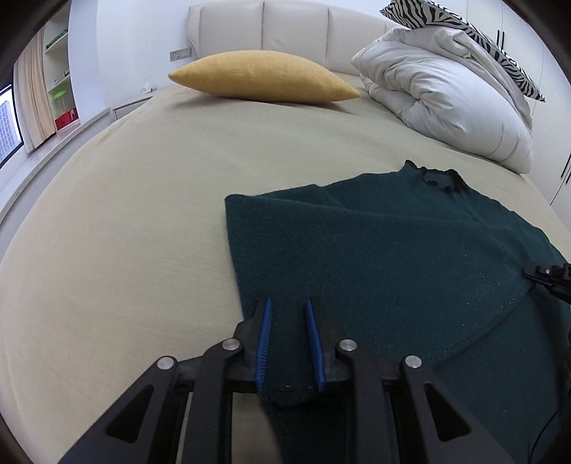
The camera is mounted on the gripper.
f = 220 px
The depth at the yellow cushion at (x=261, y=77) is 0.364 m.
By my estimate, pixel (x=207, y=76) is 0.345 m from the camera.
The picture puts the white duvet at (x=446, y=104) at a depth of 0.303 m.
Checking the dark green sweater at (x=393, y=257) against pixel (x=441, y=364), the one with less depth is pixel (x=441, y=364).
